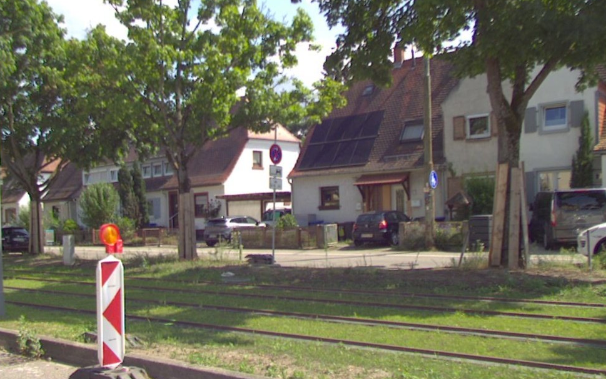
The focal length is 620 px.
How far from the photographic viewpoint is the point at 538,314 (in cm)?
991

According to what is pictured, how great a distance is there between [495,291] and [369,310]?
3.03 m

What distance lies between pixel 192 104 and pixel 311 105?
4.08m

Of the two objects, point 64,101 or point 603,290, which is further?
point 64,101

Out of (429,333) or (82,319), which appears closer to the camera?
(429,333)

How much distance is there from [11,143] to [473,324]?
2240 centimetres

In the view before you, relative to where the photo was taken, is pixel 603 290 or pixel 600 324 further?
pixel 603 290

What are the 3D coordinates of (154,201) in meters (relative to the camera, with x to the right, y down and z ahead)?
(-10.24, 0.77, 42.01)

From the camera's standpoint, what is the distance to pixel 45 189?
26.8 metres

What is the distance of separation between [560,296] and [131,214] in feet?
104

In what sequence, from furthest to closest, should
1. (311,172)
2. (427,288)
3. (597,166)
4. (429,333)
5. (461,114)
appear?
1. (311,172)
2. (461,114)
3. (597,166)
4. (427,288)
5. (429,333)

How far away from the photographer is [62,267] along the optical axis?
21.5 m

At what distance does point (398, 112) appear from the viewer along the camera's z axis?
110 feet

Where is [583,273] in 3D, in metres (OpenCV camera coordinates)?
(5.92, 1.78, 14.11)

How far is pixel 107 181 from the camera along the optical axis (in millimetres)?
46898

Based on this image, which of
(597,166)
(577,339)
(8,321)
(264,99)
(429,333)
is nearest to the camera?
(577,339)

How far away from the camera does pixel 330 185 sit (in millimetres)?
32937

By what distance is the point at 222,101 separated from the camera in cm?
1854

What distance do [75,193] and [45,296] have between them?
38.2 m

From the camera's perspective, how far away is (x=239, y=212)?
126 feet

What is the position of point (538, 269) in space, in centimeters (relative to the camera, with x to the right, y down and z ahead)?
(514, 175, 1447)

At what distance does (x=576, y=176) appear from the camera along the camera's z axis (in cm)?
2612

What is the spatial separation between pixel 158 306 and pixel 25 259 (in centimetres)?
1729
